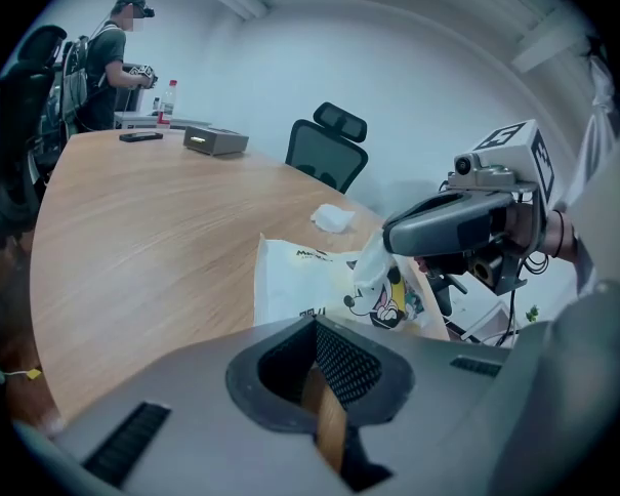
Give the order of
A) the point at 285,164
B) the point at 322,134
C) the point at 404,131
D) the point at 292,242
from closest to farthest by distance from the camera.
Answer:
the point at 292,242
the point at 285,164
the point at 322,134
the point at 404,131

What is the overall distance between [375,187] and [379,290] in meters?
1.36

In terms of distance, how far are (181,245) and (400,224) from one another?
190 millimetres

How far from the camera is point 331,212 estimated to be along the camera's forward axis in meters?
0.33

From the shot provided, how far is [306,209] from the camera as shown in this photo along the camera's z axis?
0.33 m

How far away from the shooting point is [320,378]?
11.1 cm

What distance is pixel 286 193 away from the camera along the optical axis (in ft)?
1.17

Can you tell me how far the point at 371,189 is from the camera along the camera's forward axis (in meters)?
1.27

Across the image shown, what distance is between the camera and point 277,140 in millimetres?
1356

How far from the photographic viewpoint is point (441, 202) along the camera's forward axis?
120mm

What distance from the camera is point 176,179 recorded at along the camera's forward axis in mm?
203

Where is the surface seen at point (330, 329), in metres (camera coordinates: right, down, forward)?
(0.012, 0.049, 0.086)

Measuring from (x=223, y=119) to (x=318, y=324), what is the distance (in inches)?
91.07

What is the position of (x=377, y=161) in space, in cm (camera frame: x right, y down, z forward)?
(58.3, -74.4, 115.8)

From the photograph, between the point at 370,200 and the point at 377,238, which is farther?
the point at 370,200

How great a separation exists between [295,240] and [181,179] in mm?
230

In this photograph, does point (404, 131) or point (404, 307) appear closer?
point (404, 307)

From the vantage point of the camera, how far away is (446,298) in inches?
35.87

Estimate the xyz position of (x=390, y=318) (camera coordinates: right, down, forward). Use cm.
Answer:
(7.1, 6.3, 12.2)

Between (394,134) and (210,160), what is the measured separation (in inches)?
54.39

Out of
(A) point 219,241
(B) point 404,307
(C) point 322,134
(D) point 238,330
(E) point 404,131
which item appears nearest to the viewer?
(D) point 238,330

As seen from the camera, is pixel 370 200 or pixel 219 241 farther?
pixel 370 200
